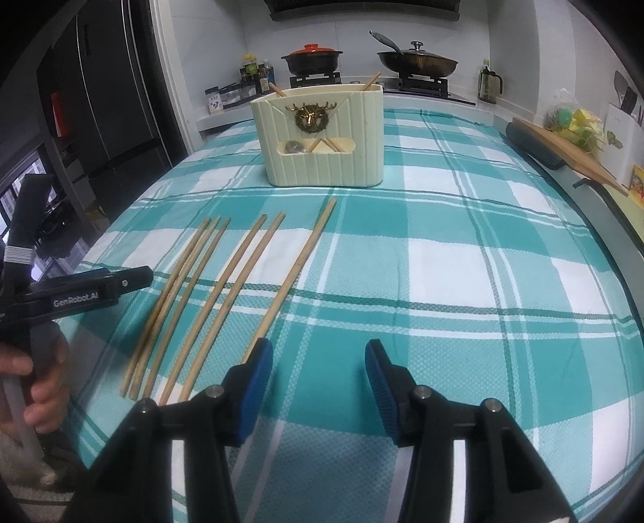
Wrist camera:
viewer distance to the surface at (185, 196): 351 millimeters
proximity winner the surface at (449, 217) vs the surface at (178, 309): The surface at (178, 309)
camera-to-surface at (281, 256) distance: 222 millimeters
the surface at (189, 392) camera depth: 143 millimeters
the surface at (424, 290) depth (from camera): 180 millimeters
